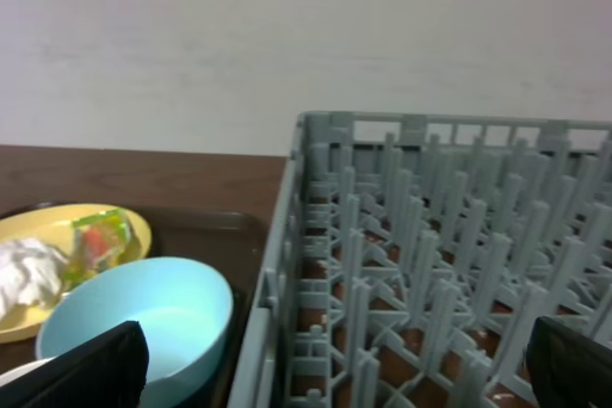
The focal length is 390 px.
Is the round yellow plate at <42, 224> inside 30 cm of the manipulator's finger tips? no
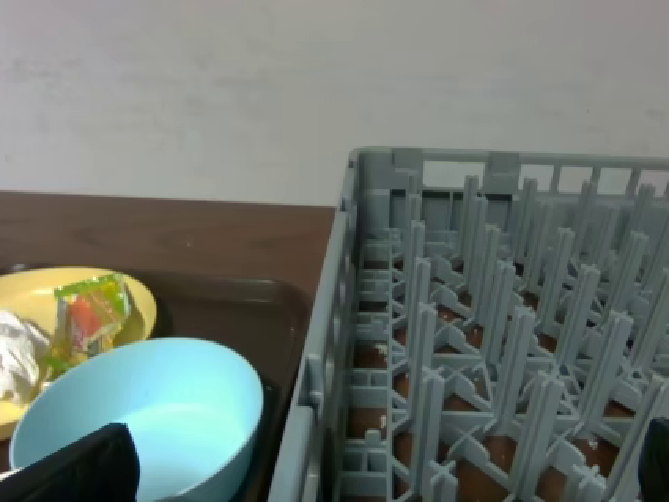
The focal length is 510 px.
Is the round yellow plate at <21, 291> inside 20 cm of the manipulator's finger tips? no
